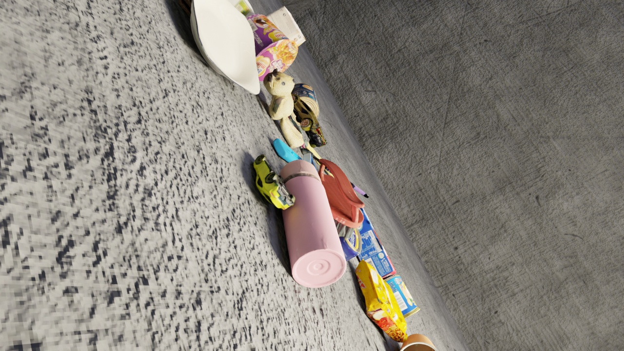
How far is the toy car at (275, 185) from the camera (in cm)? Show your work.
Edges: (254, 160), (288, 208)
Actual span across the view ≈ 7.6 cm
Span in the image = √((288 − 254)² + (208 − 160)²) = 59 px
Focal length ≈ 450 px
Distance = focal length × actual span / span in the image = 450 × 7.6 / 59 = 58.0 cm
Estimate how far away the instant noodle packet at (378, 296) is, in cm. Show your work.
Edges: (361, 260), (397, 342)
Actual span across the view ≈ 16.0 cm
Span in the image = √((397 − 361)² + (342 − 260)²) = 90 px
Distance = focal length × actual span / span in the image = 450 × 16.0 / 90 = 80.0 cm
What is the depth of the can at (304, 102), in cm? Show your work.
Edges: (303, 83), (310, 119)
Actual span across the view ≈ 8.9 cm
Span in the image = √((310 − 303)² + (119 − 83)²) = 37 px
Distance = focal length × actual span / span in the image = 450 × 8.9 / 37 = 108.2 cm
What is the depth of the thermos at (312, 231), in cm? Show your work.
Edges: (300, 159), (320, 287)
Actual span across the view ≈ 17.4 cm
Span in the image = √((320 − 300)² + (287 − 159)²) = 130 px
Distance = focal length × actual span / span in the image = 450 × 17.4 / 130 = 60.2 cm
